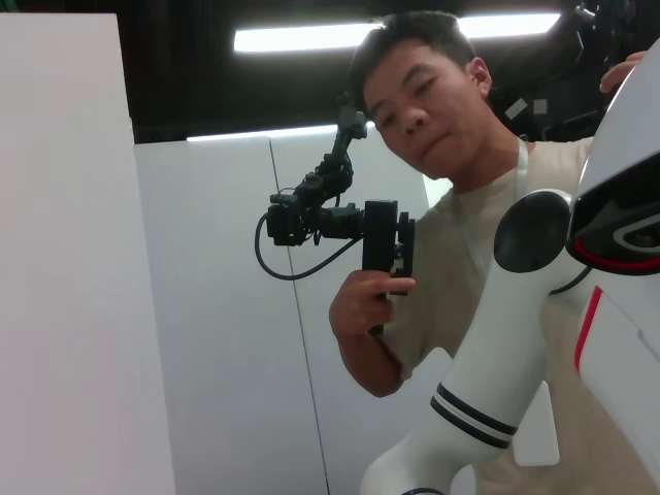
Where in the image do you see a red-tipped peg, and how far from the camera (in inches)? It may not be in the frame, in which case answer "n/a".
n/a

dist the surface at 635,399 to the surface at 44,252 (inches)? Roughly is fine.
27

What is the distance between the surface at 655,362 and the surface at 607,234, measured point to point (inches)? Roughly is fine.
4

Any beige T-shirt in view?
Yes.

